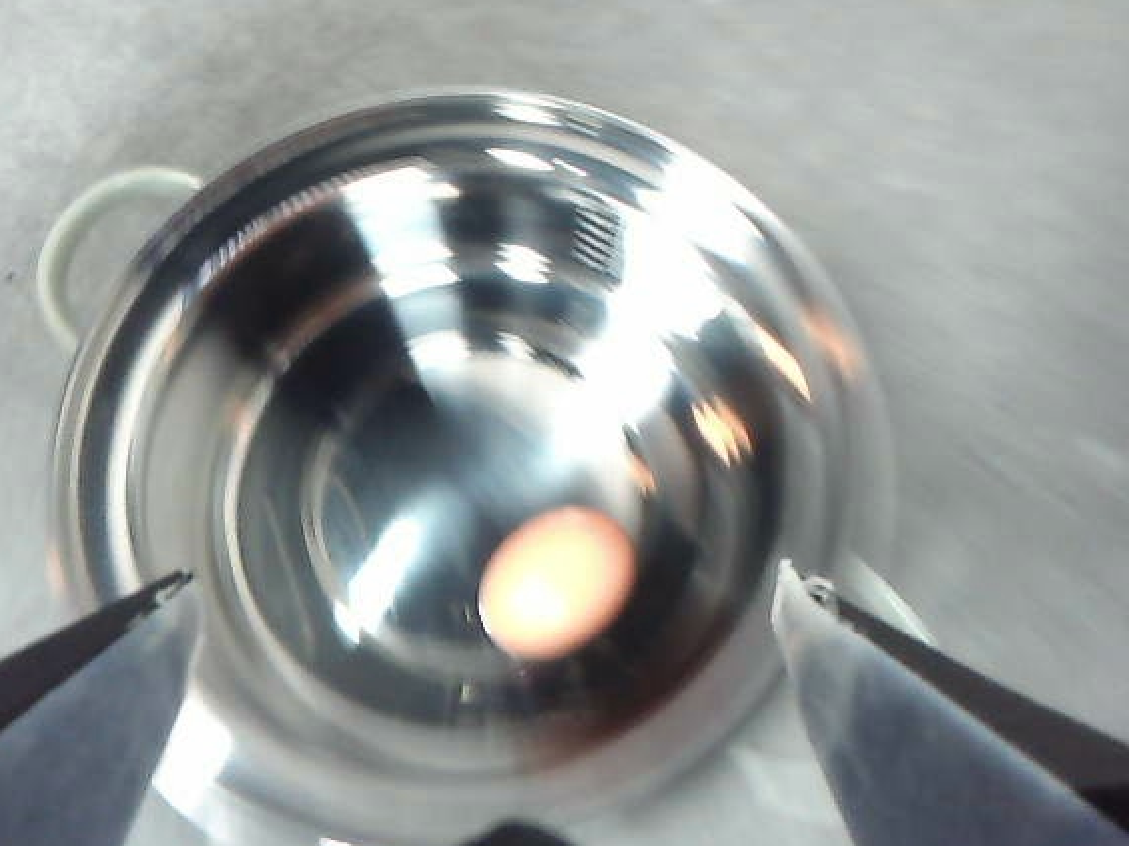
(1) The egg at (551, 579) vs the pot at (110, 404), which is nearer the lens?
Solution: pot
